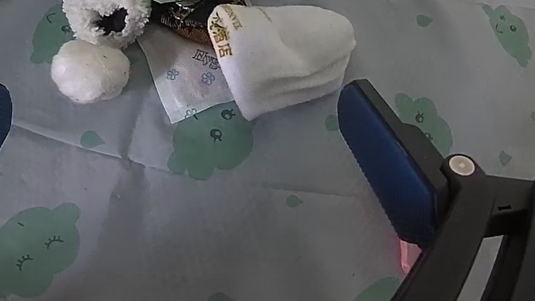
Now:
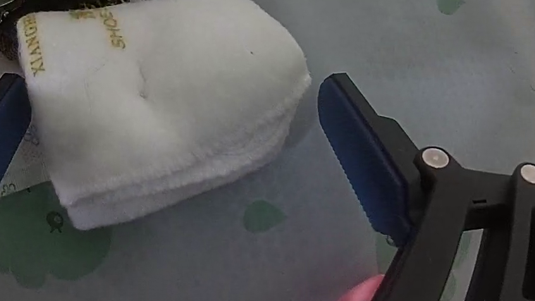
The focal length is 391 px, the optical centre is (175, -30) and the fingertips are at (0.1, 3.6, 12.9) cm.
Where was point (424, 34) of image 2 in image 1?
[408, 37]
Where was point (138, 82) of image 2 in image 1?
[279, 38]
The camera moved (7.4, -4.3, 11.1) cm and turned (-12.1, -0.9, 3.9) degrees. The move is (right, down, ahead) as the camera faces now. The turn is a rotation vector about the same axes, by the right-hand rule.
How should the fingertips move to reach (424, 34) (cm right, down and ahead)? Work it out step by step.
In image 1: (408, 37)
Lens distortion: noticeable, but triangulation still works here
Corrected for the turn = (408, 37) rotated by (12.1, 0.9, -3.9) degrees = (415, -62)
Disparity in y = -62 − 34 = -96 px
Pixels from centre = -62 − (-30) = -32 px
Depth = (focal length × move down − pixels from centre × move ahead) ÷ disparity = (391 × (-4.3) − (-32) × 11.1) ÷ (-96) = (-1681.3 − (-355.2)) ÷ (-96) = -1326.1 ÷ (-96) = 13.8 cm
Right of the camera ≈ 10.4 cm
Down from the camera ≈ 2.7 cm
Offset = (right, down, depth) − fingertips = (10.4, 2.7, 13.8) − (0.1, 3.6, 12.9) = (10.3, -0.9, 0.9) cm
Is that point where the fingertips would close? no
